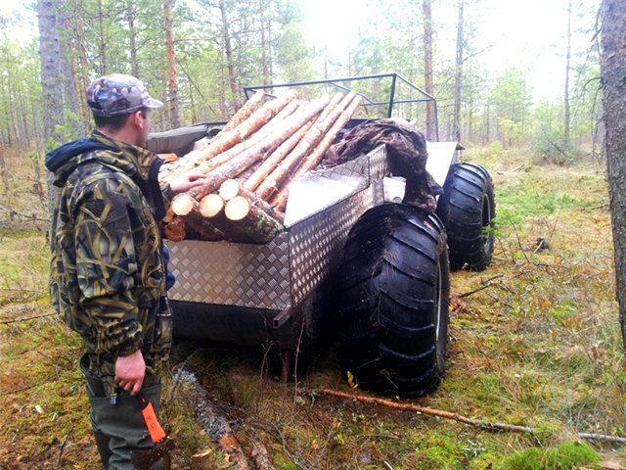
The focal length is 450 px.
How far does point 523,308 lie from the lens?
14.4 ft

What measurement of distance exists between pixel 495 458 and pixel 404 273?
1133 millimetres

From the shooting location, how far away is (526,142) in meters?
26.4

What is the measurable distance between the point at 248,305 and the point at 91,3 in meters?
16.1

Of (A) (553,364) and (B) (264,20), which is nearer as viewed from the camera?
(A) (553,364)

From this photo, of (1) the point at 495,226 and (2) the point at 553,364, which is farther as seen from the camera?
(1) the point at 495,226

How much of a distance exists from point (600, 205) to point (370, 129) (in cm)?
901

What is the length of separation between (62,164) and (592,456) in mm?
2707

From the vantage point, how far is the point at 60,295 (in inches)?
78.2

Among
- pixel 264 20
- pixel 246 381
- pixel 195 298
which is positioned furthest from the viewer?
pixel 264 20

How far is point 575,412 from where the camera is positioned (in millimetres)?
2826

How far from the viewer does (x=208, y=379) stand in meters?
3.30

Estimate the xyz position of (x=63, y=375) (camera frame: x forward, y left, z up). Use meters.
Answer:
(3.49, 1.93, -1.08)

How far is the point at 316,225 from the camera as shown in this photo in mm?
2777

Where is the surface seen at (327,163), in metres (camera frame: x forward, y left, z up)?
(3.30, -0.10, 0.52)

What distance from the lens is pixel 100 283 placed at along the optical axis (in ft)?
5.56

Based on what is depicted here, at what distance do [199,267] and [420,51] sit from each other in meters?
26.4

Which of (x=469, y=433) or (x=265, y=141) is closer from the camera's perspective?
(x=469, y=433)

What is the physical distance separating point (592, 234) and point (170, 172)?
24.7 feet

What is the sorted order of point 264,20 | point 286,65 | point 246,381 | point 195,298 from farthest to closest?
point 286,65 > point 264,20 > point 246,381 > point 195,298

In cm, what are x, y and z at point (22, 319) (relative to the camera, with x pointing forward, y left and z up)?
(431, 276, -80)

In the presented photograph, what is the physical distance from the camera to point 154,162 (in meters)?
2.02

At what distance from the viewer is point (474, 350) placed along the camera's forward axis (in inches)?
149
